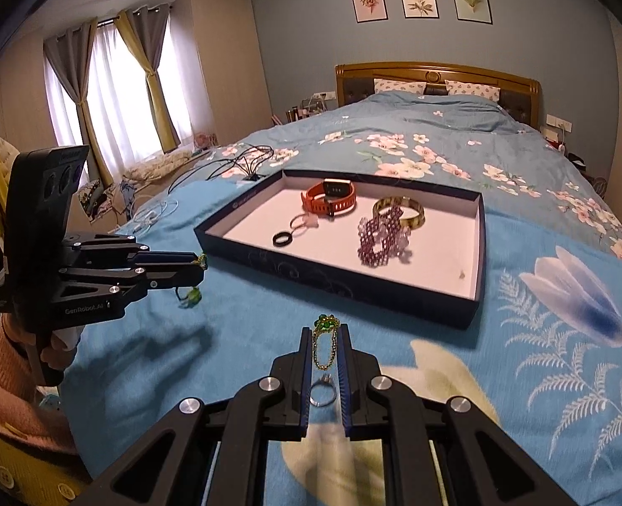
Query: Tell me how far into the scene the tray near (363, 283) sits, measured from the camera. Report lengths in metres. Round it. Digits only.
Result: 0.19
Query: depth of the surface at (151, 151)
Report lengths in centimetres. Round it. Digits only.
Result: 208
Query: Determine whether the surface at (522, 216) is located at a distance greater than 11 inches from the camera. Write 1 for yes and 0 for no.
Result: 1
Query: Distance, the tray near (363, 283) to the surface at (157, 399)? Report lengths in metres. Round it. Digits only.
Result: 0.18
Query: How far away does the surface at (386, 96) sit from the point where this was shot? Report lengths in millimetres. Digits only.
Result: 1647
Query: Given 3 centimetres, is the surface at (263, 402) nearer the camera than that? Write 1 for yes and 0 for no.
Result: 0
